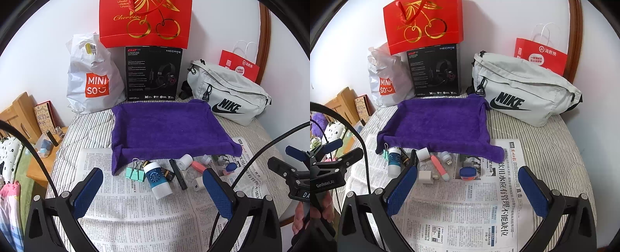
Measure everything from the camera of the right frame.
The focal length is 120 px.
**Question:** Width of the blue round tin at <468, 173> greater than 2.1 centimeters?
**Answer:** Yes

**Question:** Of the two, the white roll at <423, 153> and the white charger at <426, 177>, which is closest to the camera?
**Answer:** The white charger

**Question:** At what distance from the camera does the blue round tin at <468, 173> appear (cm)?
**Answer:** 24.2 centimeters

